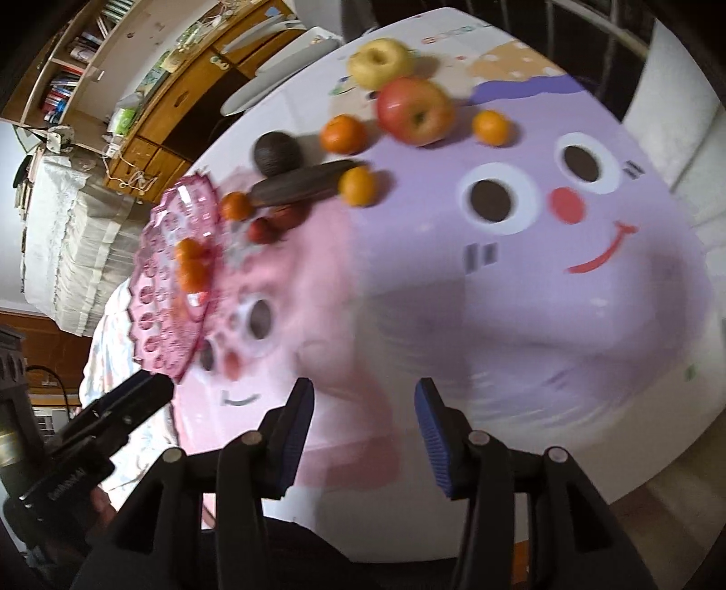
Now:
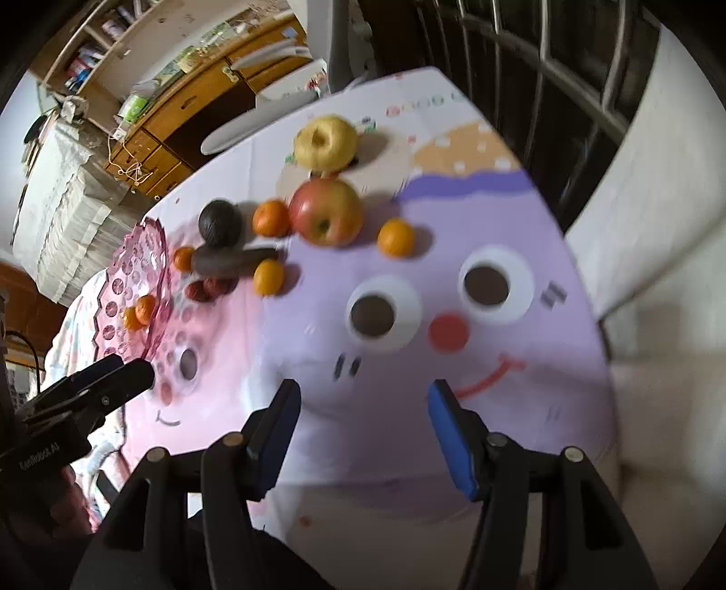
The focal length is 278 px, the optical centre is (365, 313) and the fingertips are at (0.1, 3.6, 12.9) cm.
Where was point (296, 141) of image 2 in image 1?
[353, 62]
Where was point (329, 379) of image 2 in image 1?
[462, 276]
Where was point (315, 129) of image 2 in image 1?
[370, 49]
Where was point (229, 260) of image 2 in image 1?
[307, 175]
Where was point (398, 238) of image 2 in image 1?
[496, 125]
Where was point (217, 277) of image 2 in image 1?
[294, 199]
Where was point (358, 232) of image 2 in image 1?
[454, 124]
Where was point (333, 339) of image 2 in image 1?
[454, 232]
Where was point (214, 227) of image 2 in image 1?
[276, 152]
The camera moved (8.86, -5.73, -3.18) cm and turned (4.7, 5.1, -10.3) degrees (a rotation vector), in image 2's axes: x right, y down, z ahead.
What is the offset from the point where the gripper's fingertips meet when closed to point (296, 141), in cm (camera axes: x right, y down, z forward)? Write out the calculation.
Match in image 1: (353, 62)
Lens distortion: too large to triangulate
Depth by eye: about 25.3 cm
Right of the camera: about -7.4 cm
Down from the camera: about -18.5 cm
From the fingertips = (right, down, depth) - fingertips = (-7.4, -18.5, 25.3) - (0.1, 3.6, 12.9) = (-7.5, -22.1, 12.4) cm
Between the fingers? no
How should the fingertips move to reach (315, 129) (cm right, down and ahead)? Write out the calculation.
Match in image 1: (370, 49)
Lens distortion: too large to triangulate
Depth by eye: about 24.5 cm
Right of the camera: about -5.3 cm
Down from the camera: about -19.5 cm
From the fingertips = (right, down, depth) - fingertips = (-5.3, -19.5, 24.5) - (0.1, 3.6, 12.9) = (-5.4, -23.1, 11.6) cm
Between the fingers? no
